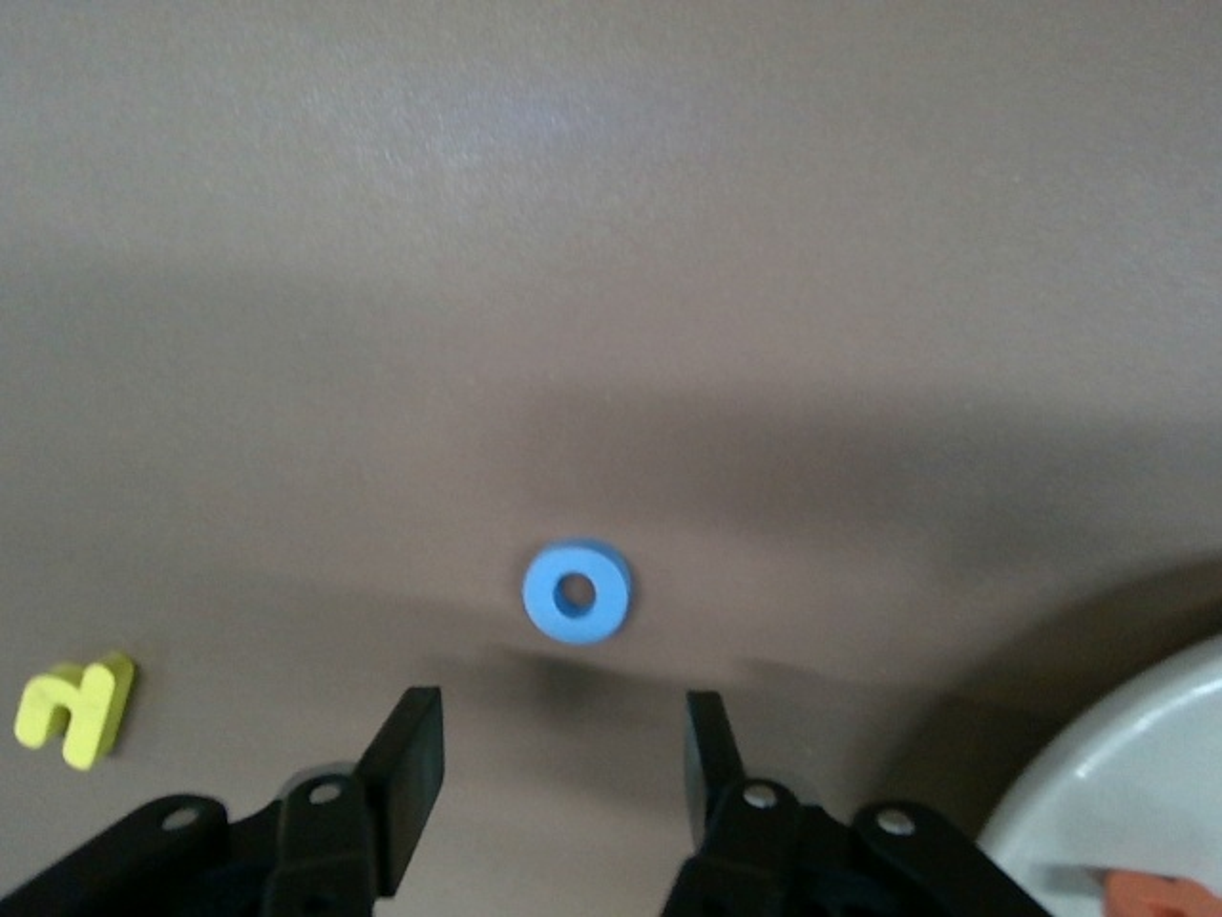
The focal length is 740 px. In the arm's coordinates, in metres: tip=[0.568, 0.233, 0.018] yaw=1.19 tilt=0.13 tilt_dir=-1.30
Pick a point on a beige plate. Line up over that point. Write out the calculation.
Beige plate: at (1146, 784)
Where the gripper would land: (582, 675)
Offset right in the picture ≈ 0.135 m
Offset up in the picture ≈ -0.019 m
Picture right, in the arm's axes = (cos(yaw), sin(yaw)) = (cos(1.19), sin(1.19)) = (0.372, 0.928)
Picture up, in the arm's axes = (-sin(yaw), cos(yaw)) = (-0.928, 0.372)
Move = offset right * picture right + offset up * picture up = 0.135 * (0.372, 0.928) + (-0.019) * (-0.928, 0.372) = (0.068, 0.118) m
Goal = tip + move = (0.568, 0.233) + (0.068, 0.118) = (0.636, 0.351) m
Length of the move = sqrt(0.068^2 + 0.118^2) = 0.136 m
Lined up before moving (within 0.02 m)? 0.136 >= 0.02, so no
